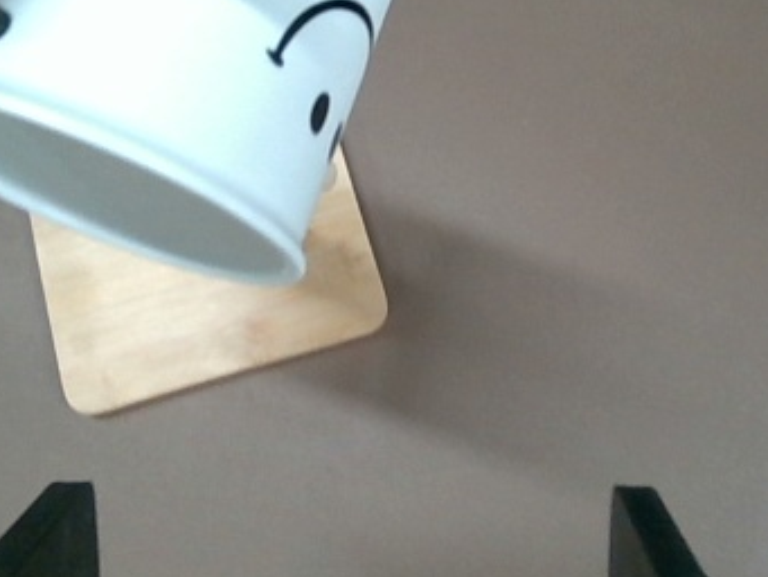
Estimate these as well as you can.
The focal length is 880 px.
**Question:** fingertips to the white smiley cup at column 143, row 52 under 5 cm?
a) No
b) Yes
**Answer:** a)

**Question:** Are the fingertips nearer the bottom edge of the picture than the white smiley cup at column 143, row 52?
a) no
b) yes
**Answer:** b)

